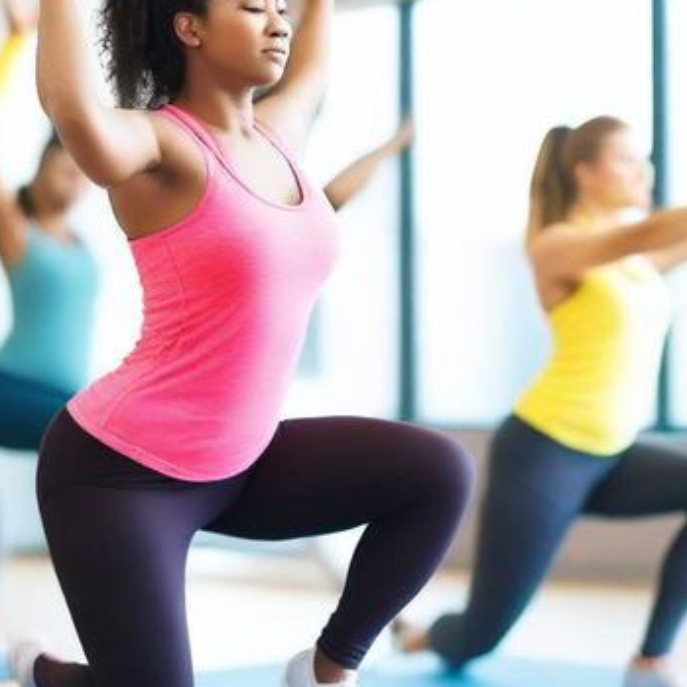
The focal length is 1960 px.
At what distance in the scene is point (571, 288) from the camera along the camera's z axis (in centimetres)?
384

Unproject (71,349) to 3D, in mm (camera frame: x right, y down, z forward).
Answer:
(-658, 14, 4726)

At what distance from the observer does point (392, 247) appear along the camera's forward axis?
7.49 metres

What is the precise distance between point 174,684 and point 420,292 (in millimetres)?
4741

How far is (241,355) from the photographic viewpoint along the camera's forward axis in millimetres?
2714

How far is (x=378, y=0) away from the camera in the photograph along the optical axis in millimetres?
7451

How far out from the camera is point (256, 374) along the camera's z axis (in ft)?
8.99

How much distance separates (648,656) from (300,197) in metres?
1.33

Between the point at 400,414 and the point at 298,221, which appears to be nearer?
the point at 298,221

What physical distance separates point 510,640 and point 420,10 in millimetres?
3159

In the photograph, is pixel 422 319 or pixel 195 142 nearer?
pixel 195 142

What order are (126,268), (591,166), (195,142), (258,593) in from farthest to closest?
(126,268) → (258,593) → (591,166) → (195,142)

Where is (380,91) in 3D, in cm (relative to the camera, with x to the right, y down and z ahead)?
(14, -97, 756)

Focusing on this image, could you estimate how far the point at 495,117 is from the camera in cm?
728

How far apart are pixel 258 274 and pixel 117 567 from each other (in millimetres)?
453

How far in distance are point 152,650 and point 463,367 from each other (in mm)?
4667

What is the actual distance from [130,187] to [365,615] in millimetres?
714

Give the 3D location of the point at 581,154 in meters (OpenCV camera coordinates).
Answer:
(0.46, -0.37, 3.84)

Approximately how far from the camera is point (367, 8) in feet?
24.8

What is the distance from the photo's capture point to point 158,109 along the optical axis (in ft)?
9.16

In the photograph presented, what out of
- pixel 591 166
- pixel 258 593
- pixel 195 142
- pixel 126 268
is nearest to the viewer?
pixel 195 142

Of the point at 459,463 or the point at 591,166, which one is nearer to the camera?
the point at 459,463

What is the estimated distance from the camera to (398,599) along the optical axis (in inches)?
113
